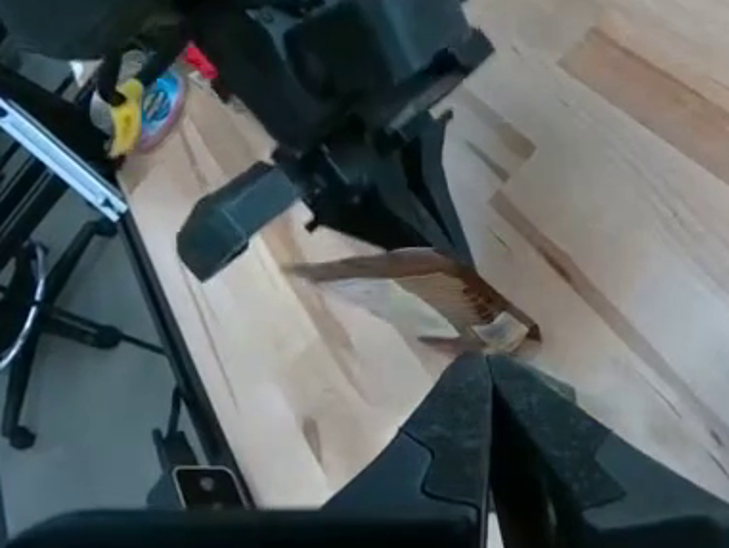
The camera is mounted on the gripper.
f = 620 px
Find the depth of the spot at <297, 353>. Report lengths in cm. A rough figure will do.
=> It's 41cm away.
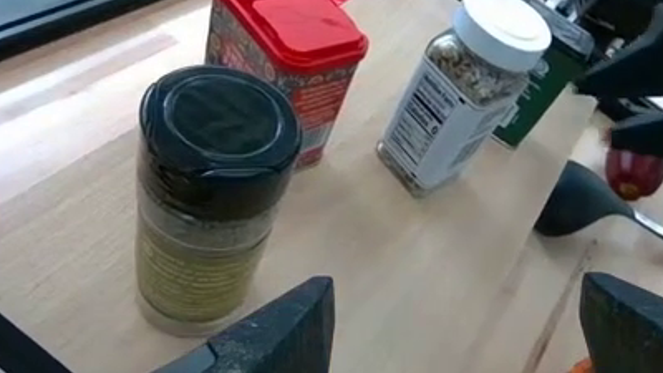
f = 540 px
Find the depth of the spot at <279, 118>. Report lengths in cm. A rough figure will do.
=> It's 16cm away.
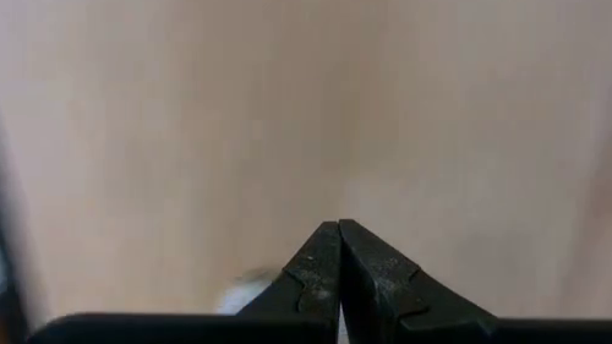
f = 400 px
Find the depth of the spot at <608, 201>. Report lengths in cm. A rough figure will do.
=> It's 27cm away.
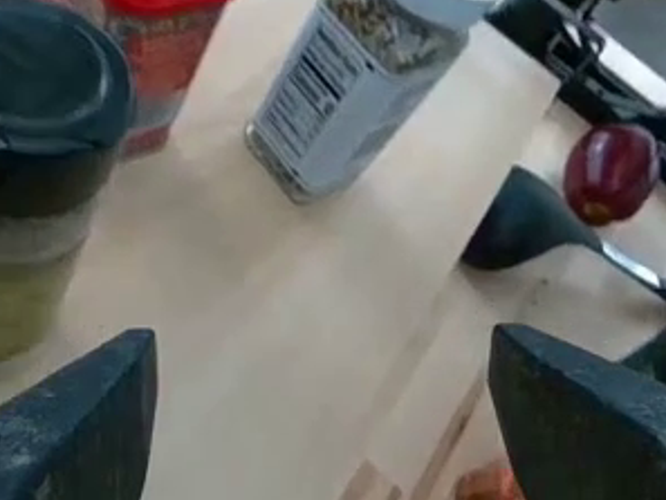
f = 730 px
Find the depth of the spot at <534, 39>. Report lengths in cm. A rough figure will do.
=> It's 70cm away.
